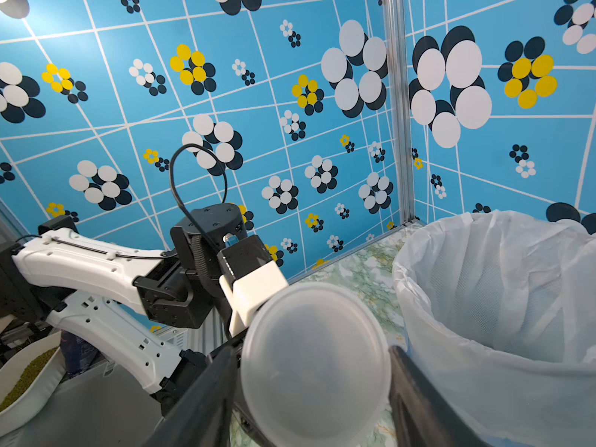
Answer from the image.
How much distance separates the camera from the surface at column 139, row 114?
Options: 556mm | 2370mm | 1148mm | 269mm
Answer: 556mm
In this image, is the surface at column 88, row 166 over 380mm away from the camera?
Options: Yes | No
Answer: Yes
What is the depth value of the surface at column 576, row 249?
Options: 741mm | 469mm | 188mm | 297mm
Answer: 297mm
What's the z-distance of the surface at column 360, row 93 from the camera?
Options: 434mm | 163mm | 266mm | 709mm
Answer: 709mm
